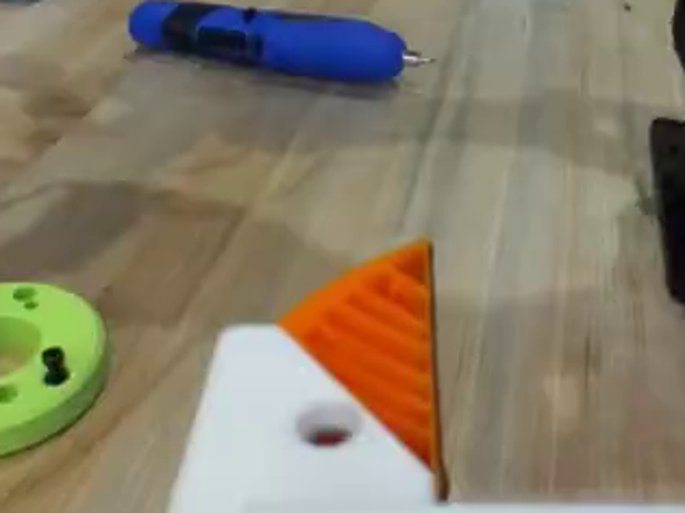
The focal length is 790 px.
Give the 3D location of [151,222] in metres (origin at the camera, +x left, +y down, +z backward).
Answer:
(0.105, -0.019, -0.457)

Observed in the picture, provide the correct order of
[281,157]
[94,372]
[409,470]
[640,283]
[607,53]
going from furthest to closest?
1. [607,53]
2. [281,157]
3. [640,283]
4. [94,372]
5. [409,470]

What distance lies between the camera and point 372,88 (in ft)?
1.949

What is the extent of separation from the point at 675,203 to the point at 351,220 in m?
0.198

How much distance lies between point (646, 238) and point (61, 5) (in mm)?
508

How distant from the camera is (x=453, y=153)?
0.528 m

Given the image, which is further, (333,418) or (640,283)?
(640,283)

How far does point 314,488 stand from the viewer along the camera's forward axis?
10.2cm

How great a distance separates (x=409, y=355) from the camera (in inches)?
5.23

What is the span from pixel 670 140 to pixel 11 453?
439 millimetres

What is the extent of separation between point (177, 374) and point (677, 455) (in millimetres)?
226

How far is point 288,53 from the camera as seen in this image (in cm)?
57.9

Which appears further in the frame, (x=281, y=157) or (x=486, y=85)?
(x=486, y=85)

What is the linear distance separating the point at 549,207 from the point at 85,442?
0.958 ft

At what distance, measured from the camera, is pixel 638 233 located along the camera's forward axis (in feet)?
1.528

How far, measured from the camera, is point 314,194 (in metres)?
0.483

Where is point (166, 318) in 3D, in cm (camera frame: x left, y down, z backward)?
(8.4, 3.0, -39.8)

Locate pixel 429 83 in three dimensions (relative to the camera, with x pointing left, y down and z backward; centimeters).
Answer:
(-6.8, -13.4, -60.6)

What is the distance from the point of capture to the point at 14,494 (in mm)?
323

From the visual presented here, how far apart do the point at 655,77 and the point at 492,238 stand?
0.932 feet

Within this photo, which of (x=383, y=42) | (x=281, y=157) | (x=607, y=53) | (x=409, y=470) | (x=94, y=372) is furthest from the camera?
(x=607, y=53)

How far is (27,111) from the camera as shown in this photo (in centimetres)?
54.4

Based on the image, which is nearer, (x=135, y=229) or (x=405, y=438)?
(x=405, y=438)
